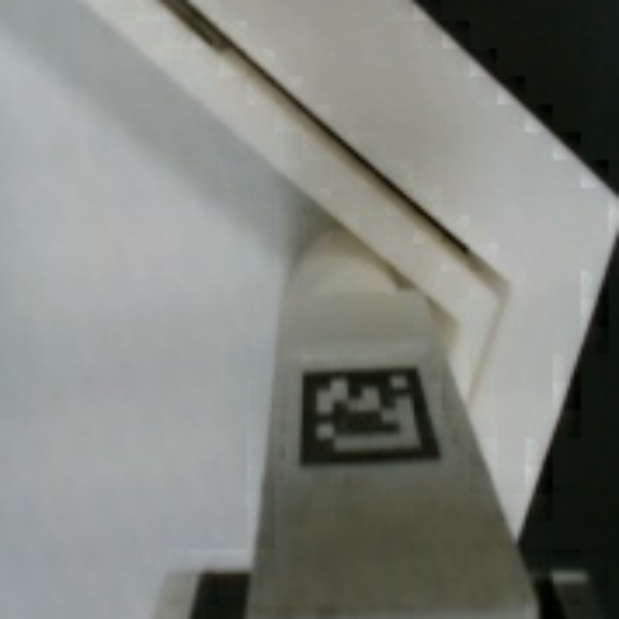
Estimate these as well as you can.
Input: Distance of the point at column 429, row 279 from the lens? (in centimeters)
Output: 12.2 centimeters
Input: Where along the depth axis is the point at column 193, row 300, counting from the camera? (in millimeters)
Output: 146 millimeters
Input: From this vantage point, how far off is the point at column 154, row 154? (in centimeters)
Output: 14.0 centimeters
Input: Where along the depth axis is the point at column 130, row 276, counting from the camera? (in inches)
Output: 5.7 inches
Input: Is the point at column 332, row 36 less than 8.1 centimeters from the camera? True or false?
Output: False
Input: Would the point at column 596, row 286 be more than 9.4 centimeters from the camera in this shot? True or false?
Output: True
